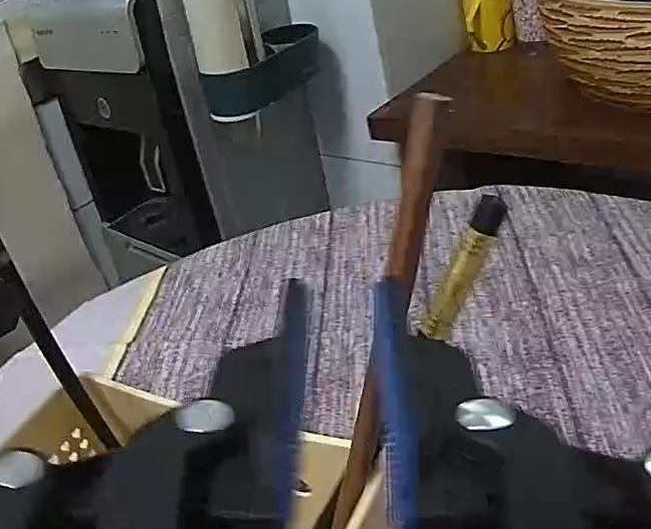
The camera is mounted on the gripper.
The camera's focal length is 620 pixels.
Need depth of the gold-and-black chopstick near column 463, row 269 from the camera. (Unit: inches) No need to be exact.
The range from the camera to the gold-and-black chopstick near column 463, row 269 is 6 in.
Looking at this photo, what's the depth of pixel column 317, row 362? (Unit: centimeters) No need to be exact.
Relative to the camera, pixel column 317, row 362 sits at a depth of 45 cm.
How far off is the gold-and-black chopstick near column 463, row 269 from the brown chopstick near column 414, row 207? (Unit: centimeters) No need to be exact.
The vector from the brown chopstick near column 414, row 207 to the gold-and-black chopstick near column 463, row 269 has a length of 2 cm.
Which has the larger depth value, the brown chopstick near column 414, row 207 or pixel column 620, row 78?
Comparing how far the brown chopstick near column 414, row 207 and pixel column 620, row 78 are from the camera, the farther is pixel column 620, row 78.
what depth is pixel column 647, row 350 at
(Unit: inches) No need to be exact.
Pixel column 647, row 350 lies at roughly 15 in from the camera.
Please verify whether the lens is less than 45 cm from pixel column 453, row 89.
no
